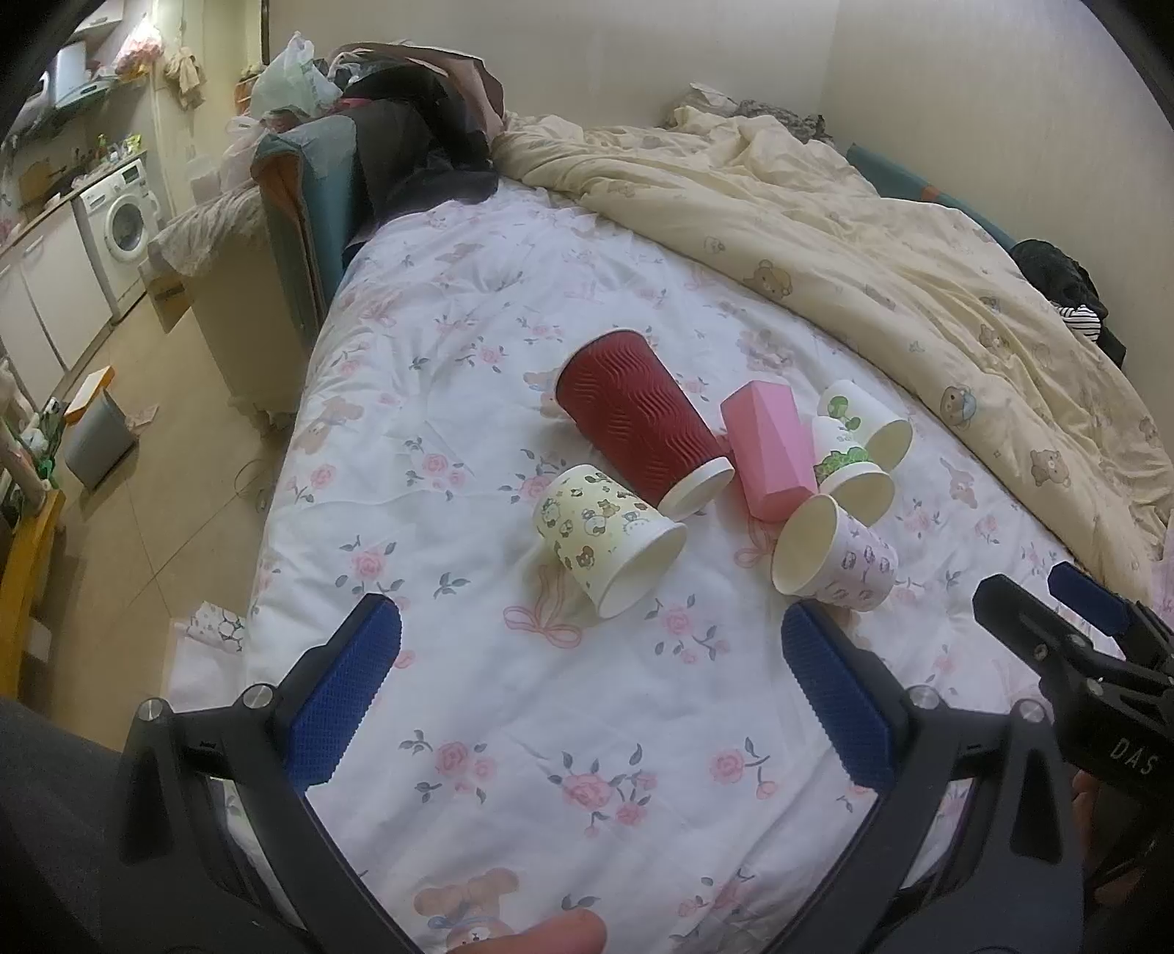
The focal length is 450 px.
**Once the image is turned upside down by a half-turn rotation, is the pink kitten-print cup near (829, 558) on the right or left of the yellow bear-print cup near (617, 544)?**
Left

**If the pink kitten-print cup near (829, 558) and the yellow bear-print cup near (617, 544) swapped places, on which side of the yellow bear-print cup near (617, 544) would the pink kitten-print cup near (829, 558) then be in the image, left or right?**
Left

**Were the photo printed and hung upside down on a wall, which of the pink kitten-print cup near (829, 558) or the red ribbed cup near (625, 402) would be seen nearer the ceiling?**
The pink kitten-print cup

